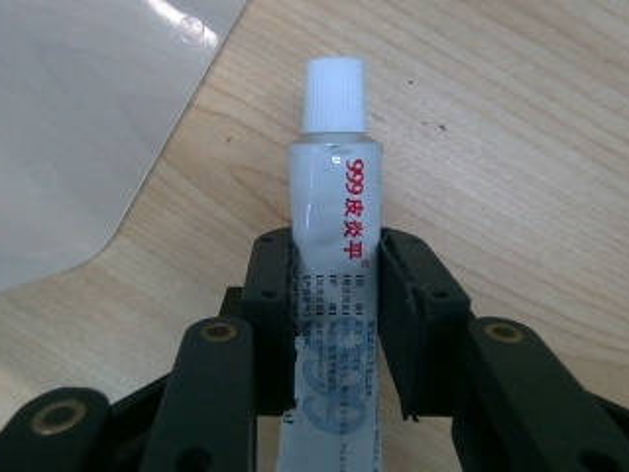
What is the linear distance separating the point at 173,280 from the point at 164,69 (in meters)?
0.062

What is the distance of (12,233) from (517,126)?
15.3cm

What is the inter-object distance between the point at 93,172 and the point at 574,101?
140mm

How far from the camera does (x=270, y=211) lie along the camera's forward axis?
12.6cm

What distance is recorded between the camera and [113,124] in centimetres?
12.3

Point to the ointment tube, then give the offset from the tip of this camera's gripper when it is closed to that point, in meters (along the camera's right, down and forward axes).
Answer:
(331, 227), offset (-0.001, -0.010, -0.022)

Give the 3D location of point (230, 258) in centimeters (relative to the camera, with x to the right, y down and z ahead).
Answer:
(-2.5, 0.7, 12.7)

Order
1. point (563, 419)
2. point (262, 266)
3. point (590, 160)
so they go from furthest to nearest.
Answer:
point (590, 160) → point (262, 266) → point (563, 419)

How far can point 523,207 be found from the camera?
123 mm

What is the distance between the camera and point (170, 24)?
120 millimetres

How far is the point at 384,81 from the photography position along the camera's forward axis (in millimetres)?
121

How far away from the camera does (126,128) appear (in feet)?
0.405

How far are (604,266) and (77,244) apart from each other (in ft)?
0.509

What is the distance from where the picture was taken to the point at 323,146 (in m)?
0.088

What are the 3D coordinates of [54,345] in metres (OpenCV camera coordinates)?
(-0.082, 0.034, 0.130)

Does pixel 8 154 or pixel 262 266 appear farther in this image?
pixel 8 154

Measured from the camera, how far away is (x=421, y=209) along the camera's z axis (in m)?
0.124

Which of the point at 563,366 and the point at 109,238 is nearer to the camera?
the point at 563,366
